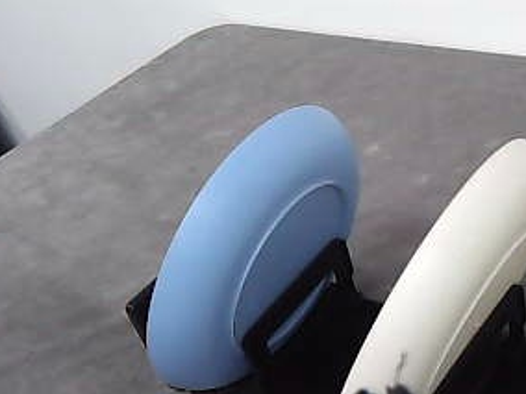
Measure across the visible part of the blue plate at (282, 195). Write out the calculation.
Real size ≈ 18.5 cm
Edges: (157, 373), (339, 123)
Apparent size = √((339 − 157)² + (373 − 123)²) = 309 px
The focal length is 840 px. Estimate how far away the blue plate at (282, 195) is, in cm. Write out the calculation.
Distance = focal length × real size / apparent size = 840 × 18.5 / 309 = 50.3 cm
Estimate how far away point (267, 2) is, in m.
1.054
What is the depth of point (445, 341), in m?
0.363
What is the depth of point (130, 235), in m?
0.768
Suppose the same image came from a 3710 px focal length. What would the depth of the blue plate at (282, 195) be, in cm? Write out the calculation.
Distance = focal length × real size / apparent size = 3710 × 18.5 / 309 = 222.1 cm
